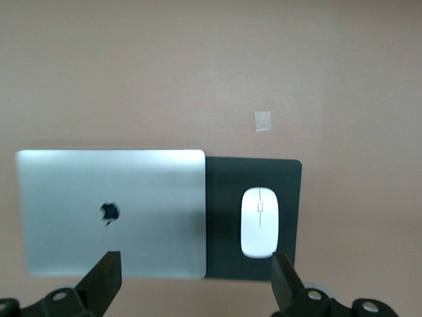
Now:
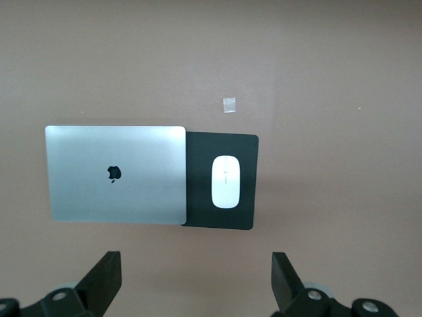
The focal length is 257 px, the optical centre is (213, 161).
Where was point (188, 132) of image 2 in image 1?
[208, 157]
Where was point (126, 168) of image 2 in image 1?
[126, 206]
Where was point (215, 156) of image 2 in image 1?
[244, 188]
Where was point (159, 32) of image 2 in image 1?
[169, 25]
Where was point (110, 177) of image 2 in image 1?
[105, 217]
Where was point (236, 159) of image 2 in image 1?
[273, 193]
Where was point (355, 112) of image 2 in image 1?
out of view
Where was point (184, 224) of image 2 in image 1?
[203, 276]
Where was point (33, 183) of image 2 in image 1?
[1, 225]
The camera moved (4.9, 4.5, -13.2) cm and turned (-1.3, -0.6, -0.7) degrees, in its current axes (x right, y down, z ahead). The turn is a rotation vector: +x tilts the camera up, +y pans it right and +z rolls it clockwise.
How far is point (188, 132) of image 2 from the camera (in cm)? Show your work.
Same point in image 1: (208, 157)
Lens distortion: small
Corrected for the turn = (208, 157) rotated by (1.3, 0.6, 0.7) degrees = (211, 151)
Parallax in x = 211 - 188 = 23 px
Pixels from centre = 211 - 213 = -2 px
Depth = (focal length * move right - pixels from centre * move ahead) / parallax = (257 * 4.9 - (-2) * (-13.2)) / 23 = (1259.3 - 26.4) / 23 = 1232.9 / 23 = 53.6 cm
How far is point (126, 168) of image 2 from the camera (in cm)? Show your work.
Same point in image 1: (126, 206)
Lens distortion: small
Corrected for the turn = (126, 206) rotated by (1.3, 0.6, 0.7) degrees = (129, 199)
Parallax in y = 199 - 168 = 31 px
Pixels from centre = 199 - 161 = 38 px
Depth = (focal length * move down - pixels from centre * move ahead) / parallax = (257 * 4.5 - 38 * (-13.2)) / 31 = (1156.5 - (-501.6)) / 31 = 1658.1 / 31 = 53.5 cm
